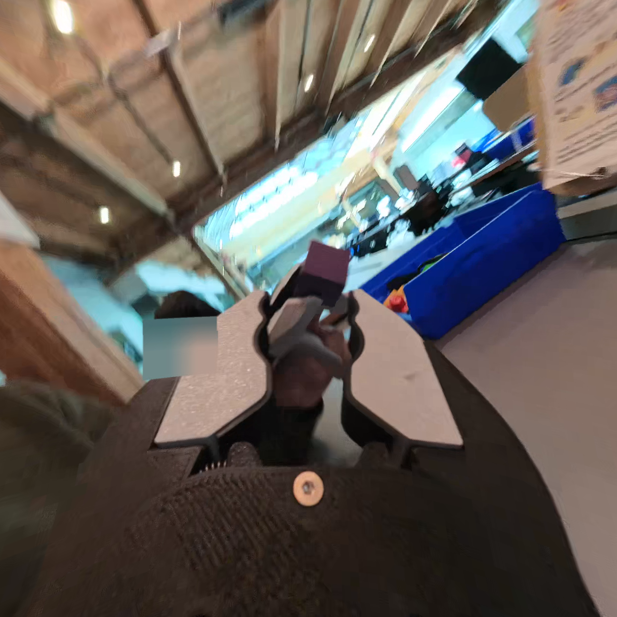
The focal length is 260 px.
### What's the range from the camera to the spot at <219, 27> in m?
~2.69 m

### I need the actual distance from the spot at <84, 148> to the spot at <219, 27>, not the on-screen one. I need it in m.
~1.86 m

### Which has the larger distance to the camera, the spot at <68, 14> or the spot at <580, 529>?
the spot at <68, 14>

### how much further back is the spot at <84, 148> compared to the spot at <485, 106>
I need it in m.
~1.03 m

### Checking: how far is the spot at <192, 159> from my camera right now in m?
~4.27 m

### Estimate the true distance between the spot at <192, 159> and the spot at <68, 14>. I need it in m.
~2.59 m

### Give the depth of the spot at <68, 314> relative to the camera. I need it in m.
~0.74 m

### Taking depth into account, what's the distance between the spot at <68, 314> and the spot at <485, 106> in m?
~2.33 m

